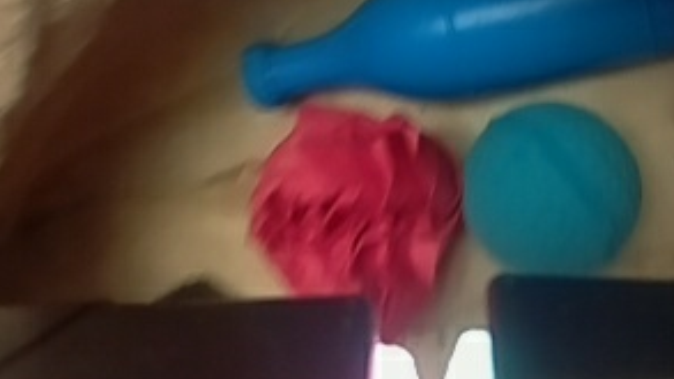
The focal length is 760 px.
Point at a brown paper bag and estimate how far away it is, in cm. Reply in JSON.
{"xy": [49, 10], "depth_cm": 12.4}
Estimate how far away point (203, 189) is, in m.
0.204
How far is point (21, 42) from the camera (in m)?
0.124
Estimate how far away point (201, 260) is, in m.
0.204
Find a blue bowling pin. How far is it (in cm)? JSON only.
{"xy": [484, 24], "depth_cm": 17.0}
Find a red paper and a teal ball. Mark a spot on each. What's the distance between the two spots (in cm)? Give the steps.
Red paper: pixel (360, 207), depth: about 16.8 cm
Teal ball: pixel (553, 187), depth: about 16.4 cm
Difference across the image: about 4.2 cm
Depth difference = 16.8 - 16.4 = 0.4 cm
Total distance = sqrt(difference across the image^2 + depth difference^2) = sqrt(4.2^2 + 0.4^2) = 4.2 cm
